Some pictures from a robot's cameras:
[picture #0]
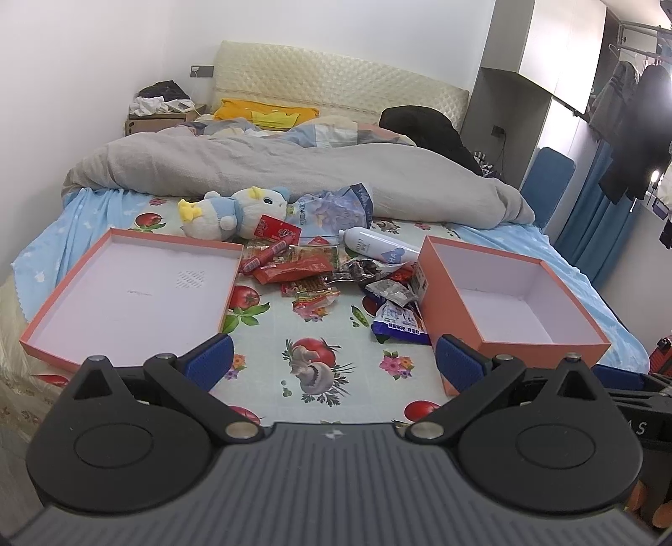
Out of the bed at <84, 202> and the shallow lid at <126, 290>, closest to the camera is the shallow lid.
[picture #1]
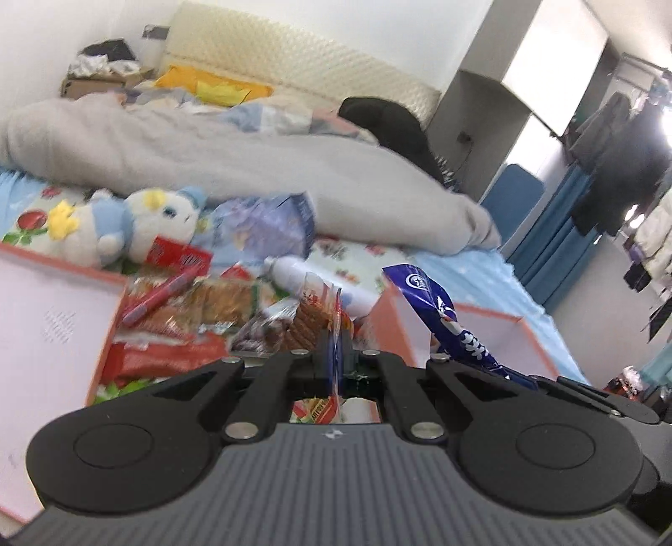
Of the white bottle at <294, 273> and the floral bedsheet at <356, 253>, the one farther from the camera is the floral bedsheet.
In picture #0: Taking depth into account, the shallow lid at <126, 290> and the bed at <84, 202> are 43.8 centimetres apart.
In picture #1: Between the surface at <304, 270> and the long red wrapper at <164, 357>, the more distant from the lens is the surface at <304, 270>.
